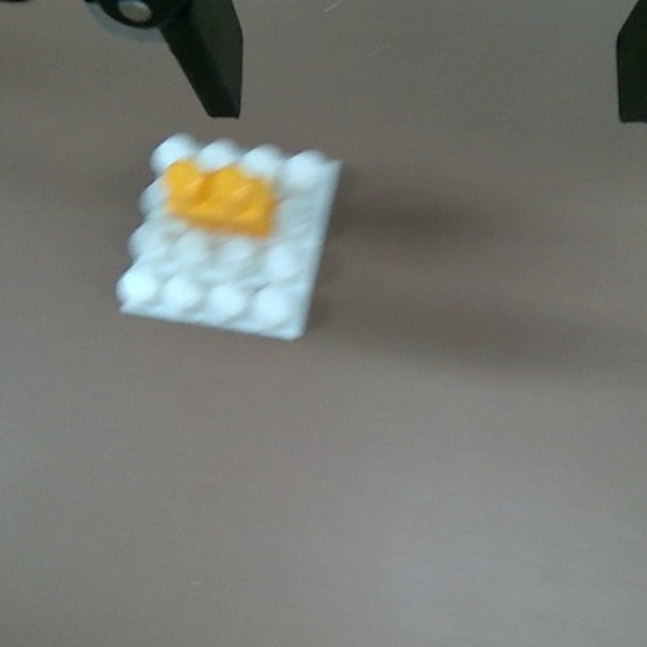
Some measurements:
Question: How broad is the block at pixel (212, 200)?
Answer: 4.8 cm

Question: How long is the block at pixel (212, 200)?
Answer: 7.3 cm

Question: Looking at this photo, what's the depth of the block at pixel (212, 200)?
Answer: 42.0 cm

